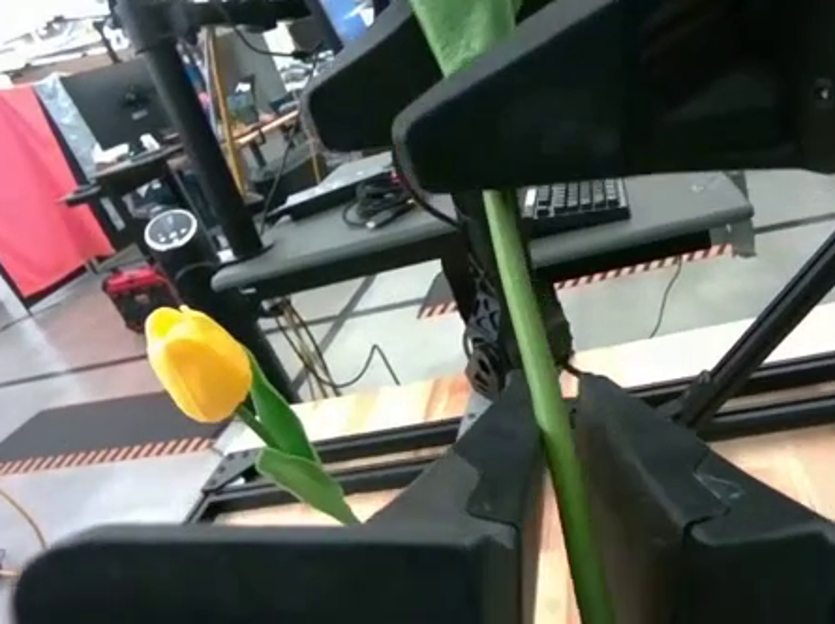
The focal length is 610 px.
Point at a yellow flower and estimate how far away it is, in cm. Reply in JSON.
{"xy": [197, 358], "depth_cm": 22.4}
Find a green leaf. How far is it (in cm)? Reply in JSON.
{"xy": [299, 475], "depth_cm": 26.9}
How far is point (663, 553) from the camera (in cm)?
6.1
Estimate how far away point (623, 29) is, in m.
0.09
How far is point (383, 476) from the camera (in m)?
0.60
